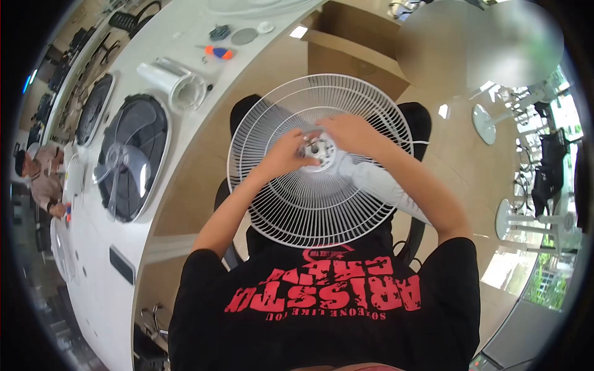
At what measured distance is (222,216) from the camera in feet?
1.084

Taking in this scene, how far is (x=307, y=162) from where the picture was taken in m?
0.427

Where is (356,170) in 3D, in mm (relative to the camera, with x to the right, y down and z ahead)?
(132, -32, 433)

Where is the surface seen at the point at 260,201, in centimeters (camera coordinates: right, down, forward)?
(-9.6, 4.1, 45.0)

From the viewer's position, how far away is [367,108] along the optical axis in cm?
44.2

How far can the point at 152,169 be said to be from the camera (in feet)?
1.194

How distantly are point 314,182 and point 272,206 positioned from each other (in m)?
0.113

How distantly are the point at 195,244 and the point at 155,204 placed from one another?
17.9cm

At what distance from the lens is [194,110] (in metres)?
0.407

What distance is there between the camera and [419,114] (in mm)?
438

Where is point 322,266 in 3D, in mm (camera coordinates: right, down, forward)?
(37, 138, 295)

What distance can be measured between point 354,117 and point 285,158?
17.1cm

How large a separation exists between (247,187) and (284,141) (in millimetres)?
129

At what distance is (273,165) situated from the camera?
38.8 cm

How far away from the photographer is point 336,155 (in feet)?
1.437

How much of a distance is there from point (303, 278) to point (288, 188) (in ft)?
0.745

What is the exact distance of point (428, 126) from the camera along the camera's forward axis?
0.447 m

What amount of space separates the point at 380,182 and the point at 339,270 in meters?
0.207
